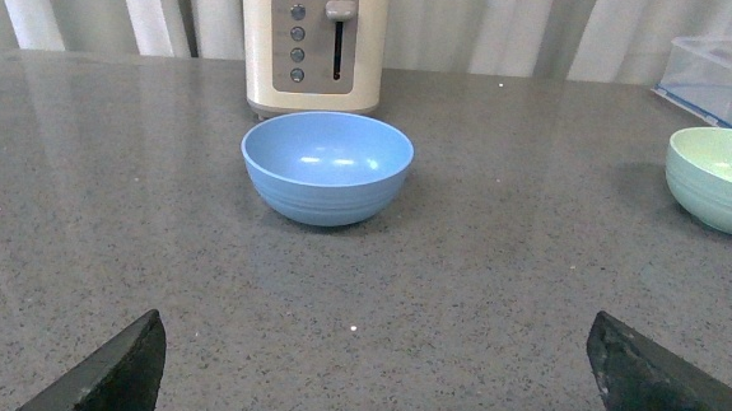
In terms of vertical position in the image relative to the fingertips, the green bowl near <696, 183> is further up.
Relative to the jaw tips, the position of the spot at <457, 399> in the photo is lower.
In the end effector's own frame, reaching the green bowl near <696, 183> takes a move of 28.8 centimetres to the right, 10.4 centimetres down and 28.3 centimetres forward.
